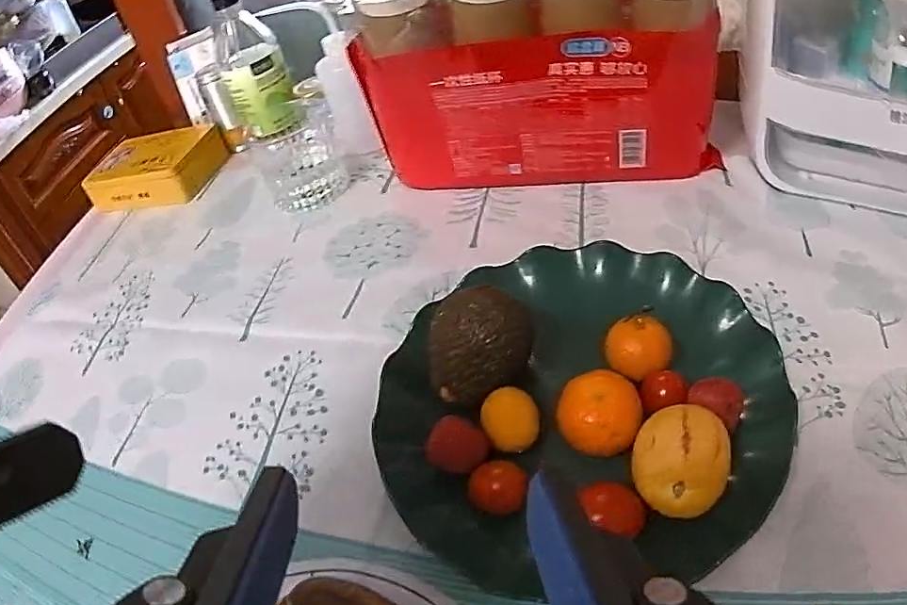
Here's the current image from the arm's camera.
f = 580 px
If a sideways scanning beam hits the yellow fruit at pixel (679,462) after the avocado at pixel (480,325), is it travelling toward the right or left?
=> right
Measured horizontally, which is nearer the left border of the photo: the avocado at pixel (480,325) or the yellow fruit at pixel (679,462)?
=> the avocado
